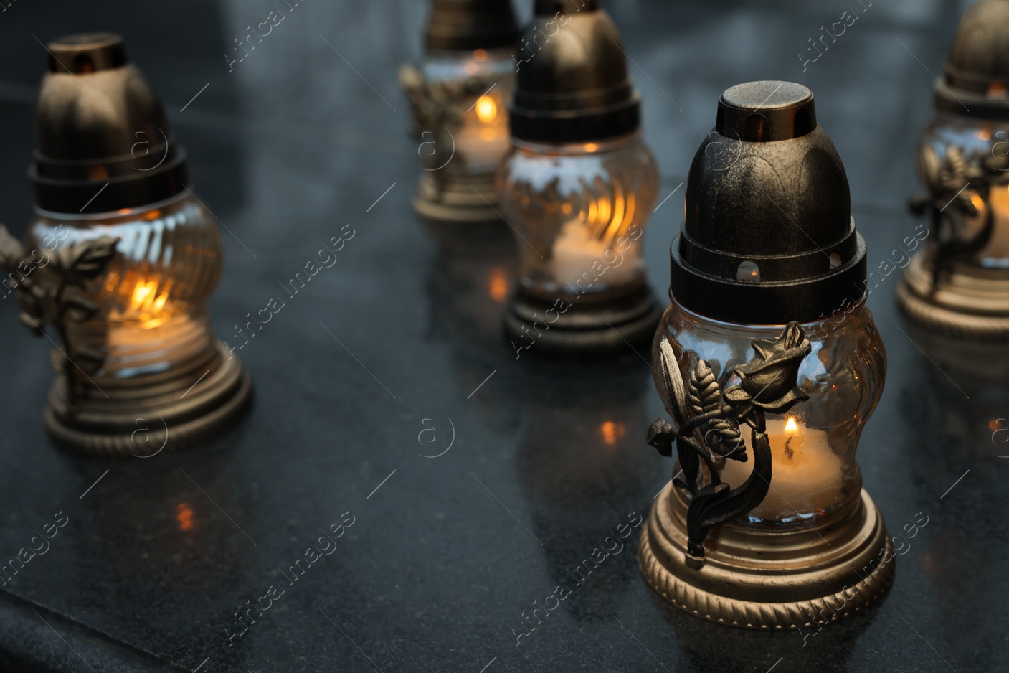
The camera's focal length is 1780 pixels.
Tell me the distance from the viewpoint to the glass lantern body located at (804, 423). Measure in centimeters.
around 69.6 cm
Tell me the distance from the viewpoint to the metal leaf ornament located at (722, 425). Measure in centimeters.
around 67.6 cm
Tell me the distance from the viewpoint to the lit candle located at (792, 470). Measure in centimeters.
around 70.2 cm
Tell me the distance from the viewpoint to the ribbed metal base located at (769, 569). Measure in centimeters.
around 70.5 cm
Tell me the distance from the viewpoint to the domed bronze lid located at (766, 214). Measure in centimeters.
around 66.7 cm
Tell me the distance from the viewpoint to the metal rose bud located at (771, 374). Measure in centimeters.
around 66.4 cm
